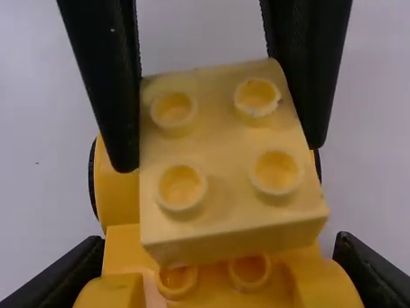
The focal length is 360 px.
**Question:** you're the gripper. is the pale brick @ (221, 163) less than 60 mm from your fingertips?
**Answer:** Yes.

